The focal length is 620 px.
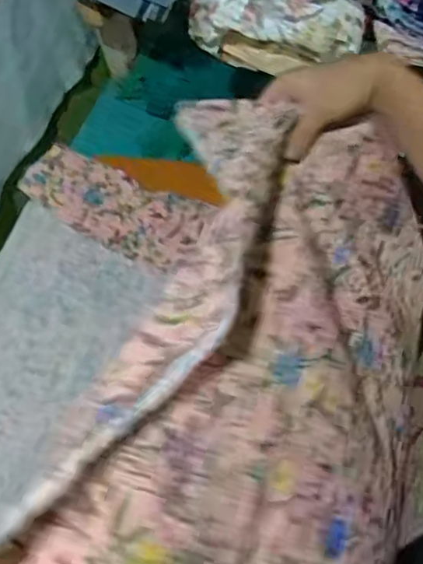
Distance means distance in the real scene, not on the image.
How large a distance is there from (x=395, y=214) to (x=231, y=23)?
11.92 inches

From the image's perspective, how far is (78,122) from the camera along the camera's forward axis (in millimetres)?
1109

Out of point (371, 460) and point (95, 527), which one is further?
point (371, 460)

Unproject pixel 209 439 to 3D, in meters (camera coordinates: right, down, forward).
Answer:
(0.000, 0.090, 0.393)

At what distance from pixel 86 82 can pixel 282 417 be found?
84.2 centimetres

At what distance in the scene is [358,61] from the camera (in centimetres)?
46.7

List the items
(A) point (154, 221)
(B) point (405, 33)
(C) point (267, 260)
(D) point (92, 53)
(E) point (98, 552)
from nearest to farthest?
(E) point (98, 552) → (C) point (267, 260) → (B) point (405, 33) → (A) point (154, 221) → (D) point (92, 53)

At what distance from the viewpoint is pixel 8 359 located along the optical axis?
2.394 ft

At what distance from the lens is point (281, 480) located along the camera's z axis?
0.422 m

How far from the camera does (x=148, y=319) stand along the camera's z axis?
396mm

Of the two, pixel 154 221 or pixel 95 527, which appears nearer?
pixel 95 527

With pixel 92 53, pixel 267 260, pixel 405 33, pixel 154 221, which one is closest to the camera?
pixel 267 260

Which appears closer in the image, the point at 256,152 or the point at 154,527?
the point at 154,527

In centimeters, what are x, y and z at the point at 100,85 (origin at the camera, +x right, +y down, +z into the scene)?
(-19.9, -34.9, 108.7)

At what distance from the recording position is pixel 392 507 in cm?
50.5

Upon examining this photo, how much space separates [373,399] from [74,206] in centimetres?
44.2

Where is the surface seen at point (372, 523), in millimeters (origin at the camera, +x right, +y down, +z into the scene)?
(119, 171, 480)

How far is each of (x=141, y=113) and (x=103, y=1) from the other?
28.6 centimetres

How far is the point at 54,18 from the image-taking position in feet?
3.111

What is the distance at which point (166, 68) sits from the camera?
1037 mm

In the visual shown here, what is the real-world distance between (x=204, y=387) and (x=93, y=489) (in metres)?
0.081

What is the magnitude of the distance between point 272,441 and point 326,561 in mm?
95

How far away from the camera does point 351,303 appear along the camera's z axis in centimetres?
51.2
